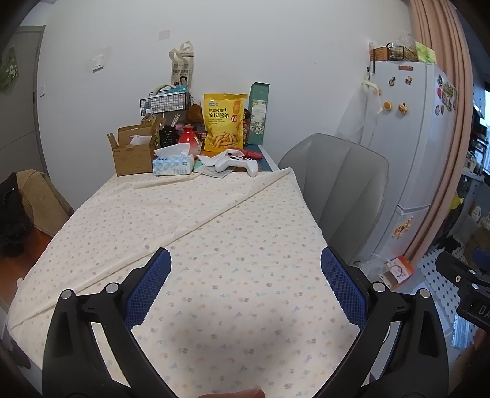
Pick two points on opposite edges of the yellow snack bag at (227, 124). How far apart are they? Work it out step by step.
Real size ≈ 18.5 cm
Edges: (204, 124), (243, 124)
Size in the image = 243 - 204 = 39 px
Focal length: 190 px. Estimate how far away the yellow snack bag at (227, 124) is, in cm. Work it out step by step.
Distance = focal length × real size / size in the image = 190 × 18.5 / 39 = 90.1 cm
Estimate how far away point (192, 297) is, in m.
0.260
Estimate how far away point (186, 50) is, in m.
0.768
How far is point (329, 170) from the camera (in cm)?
69.6
